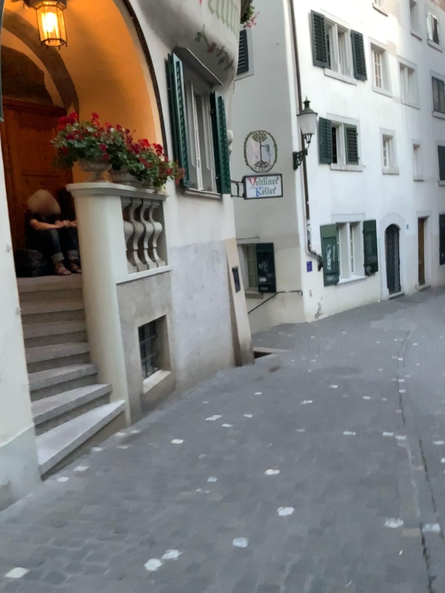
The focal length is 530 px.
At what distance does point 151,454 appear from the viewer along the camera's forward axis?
4.21m

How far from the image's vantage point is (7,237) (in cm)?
344

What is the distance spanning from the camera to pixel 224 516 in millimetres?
3083

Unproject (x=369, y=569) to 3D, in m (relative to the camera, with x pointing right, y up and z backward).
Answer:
(0.69, -1.28, -2.51)

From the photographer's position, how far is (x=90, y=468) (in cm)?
391

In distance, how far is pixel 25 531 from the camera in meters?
2.89

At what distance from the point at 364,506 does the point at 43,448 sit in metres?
2.29

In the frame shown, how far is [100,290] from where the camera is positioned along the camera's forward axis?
16.0 ft

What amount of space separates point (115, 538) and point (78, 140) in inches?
130

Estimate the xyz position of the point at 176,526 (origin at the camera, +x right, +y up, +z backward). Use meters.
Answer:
(-0.25, -1.27, -2.95)

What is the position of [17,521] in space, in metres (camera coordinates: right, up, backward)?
(-1.15, -1.27, -3.02)

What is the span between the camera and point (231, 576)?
2433 mm

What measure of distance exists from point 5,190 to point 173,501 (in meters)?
3.30

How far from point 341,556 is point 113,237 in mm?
3281

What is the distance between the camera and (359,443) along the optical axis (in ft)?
14.5

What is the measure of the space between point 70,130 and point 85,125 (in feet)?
0.46

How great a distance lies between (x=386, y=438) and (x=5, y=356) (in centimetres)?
309

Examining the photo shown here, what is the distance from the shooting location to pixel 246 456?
4.15 metres
